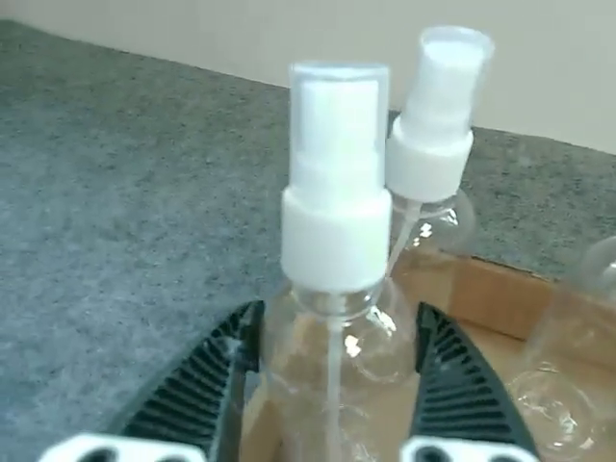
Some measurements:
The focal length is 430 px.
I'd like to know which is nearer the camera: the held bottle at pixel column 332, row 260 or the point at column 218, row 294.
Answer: The held bottle at pixel column 332, row 260
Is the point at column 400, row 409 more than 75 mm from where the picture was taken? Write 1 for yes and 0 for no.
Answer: 1
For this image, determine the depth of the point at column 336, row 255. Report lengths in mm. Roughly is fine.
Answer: 91 mm
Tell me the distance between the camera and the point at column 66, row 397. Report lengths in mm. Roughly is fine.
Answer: 188 mm
